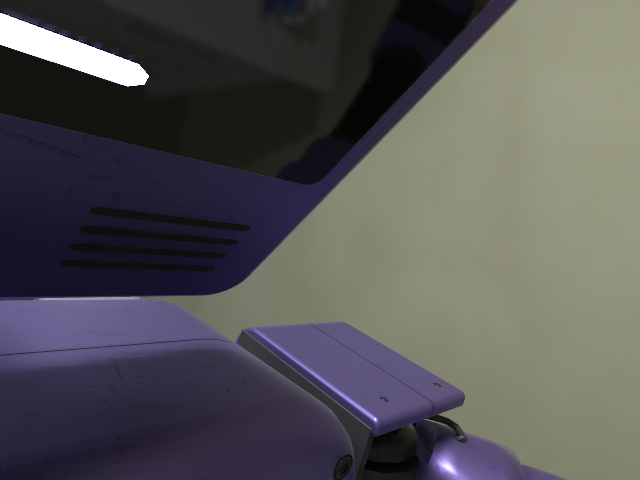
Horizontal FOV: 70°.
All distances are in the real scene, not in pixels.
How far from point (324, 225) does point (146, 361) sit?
1.06 m

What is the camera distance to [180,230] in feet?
0.60

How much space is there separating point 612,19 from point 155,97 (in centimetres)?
97.8

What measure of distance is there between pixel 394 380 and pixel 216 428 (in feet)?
0.71

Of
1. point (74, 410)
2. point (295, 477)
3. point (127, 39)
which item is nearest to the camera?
point (127, 39)

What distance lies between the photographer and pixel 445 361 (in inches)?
39.55

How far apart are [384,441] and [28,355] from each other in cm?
27.3

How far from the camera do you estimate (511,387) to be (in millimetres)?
901

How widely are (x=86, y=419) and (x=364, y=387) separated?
22.1 cm

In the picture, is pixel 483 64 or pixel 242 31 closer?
pixel 242 31

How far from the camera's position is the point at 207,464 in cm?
19.0

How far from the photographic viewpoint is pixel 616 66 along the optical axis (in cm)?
81.9

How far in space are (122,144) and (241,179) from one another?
0.05 m

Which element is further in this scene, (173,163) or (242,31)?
(173,163)

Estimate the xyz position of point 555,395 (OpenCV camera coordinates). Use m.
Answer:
(0.435, 0.287, 0.844)

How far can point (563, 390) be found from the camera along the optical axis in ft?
2.74

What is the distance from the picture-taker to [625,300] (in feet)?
2.56

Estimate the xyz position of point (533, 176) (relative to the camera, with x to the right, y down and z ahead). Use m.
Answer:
(0.422, -0.126, 0.905)

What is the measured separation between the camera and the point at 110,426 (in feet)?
0.60

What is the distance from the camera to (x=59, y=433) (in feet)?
0.56

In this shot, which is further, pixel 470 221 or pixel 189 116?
pixel 470 221

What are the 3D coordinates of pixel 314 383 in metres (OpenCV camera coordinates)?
(-0.004, 0.113, 0.359)

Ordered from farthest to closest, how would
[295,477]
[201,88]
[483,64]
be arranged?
[483,64], [295,477], [201,88]
